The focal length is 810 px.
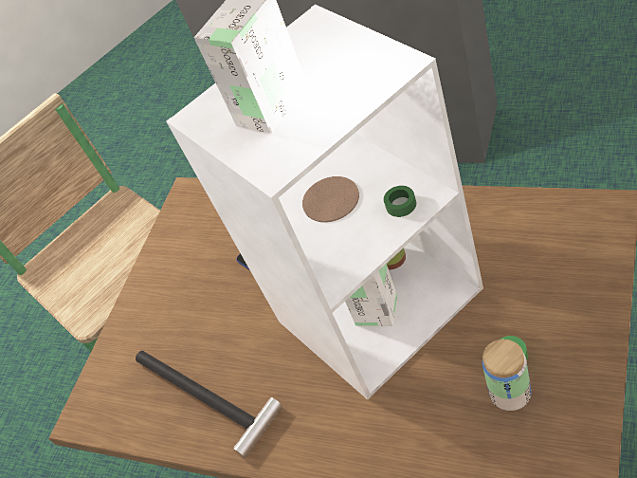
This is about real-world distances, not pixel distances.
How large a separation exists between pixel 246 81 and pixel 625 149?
78.90 inches

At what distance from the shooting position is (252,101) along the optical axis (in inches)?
40.79

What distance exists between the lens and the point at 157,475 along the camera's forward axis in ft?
7.873

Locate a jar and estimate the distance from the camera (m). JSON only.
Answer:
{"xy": [506, 375], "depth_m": 1.231}

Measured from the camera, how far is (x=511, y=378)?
4.065 feet

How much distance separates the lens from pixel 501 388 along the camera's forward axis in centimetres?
126.0

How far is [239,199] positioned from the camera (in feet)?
3.721

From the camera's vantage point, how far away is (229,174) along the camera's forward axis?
1082mm

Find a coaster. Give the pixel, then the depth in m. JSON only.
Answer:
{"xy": [330, 199], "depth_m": 1.333}

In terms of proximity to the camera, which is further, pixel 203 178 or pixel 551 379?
pixel 551 379

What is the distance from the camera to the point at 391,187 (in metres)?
1.318

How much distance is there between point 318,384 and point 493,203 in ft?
1.623

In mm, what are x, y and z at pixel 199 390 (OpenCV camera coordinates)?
(-217, 276, 1474)

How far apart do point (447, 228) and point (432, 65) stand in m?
0.382

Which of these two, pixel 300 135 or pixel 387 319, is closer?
pixel 300 135

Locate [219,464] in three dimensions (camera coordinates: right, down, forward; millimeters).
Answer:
(-171, 389, 1398)

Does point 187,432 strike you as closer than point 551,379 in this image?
No

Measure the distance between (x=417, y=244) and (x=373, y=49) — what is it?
1.694 ft

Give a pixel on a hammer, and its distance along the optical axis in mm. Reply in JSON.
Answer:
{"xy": [217, 403], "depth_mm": 1446}

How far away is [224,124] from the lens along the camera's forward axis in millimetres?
1115
